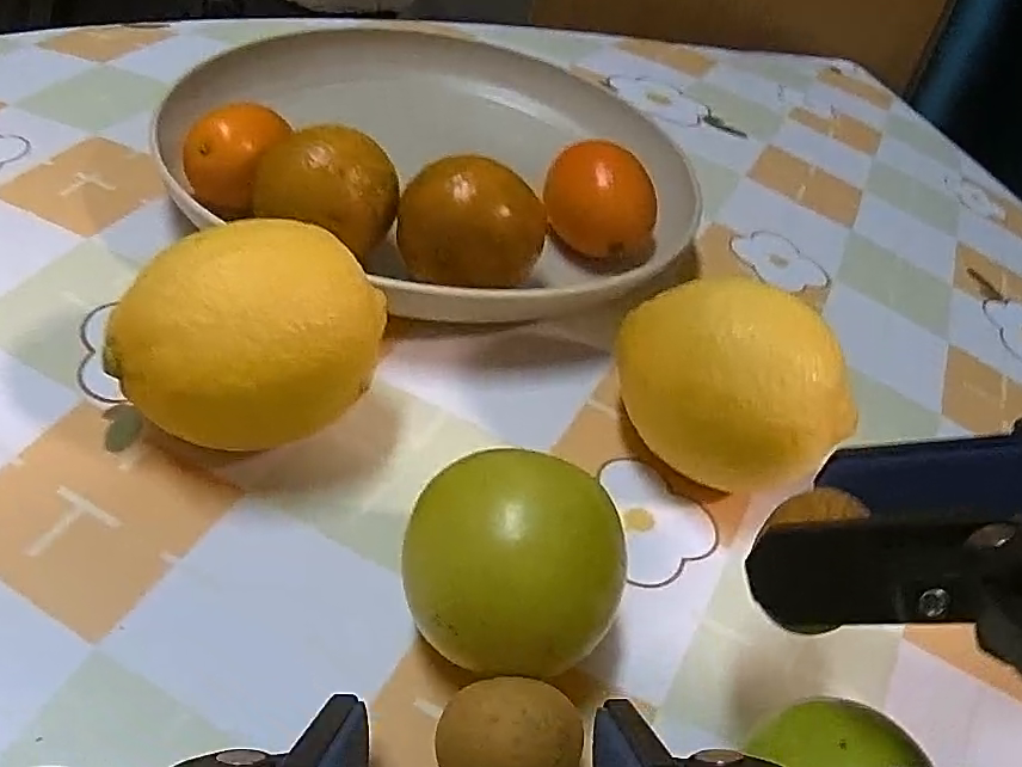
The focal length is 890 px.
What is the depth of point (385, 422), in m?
0.239
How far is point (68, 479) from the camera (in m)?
0.205
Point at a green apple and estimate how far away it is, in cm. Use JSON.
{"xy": [512, 537], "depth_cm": 17.0}
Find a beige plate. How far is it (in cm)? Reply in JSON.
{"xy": [433, 94], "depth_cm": 35.3}
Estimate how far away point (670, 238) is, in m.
0.299
